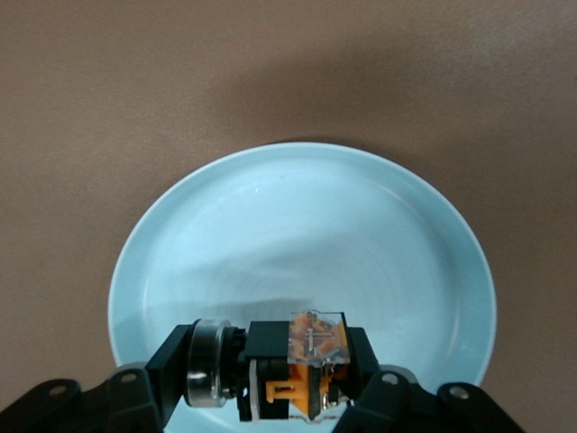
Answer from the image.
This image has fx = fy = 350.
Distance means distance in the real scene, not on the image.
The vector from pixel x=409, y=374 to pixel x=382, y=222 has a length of 7.1 centimeters.
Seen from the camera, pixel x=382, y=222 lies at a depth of 16.6 centimeters.
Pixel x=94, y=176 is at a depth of 16.9 centimeters.
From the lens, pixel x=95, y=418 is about 10.3 centimeters away.
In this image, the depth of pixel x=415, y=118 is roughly 16.0 centimeters.
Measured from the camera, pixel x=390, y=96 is 15.8 centimeters away.
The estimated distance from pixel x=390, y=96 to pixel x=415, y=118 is 1.5 centimeters.
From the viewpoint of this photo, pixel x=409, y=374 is 11.6 centimeters away.
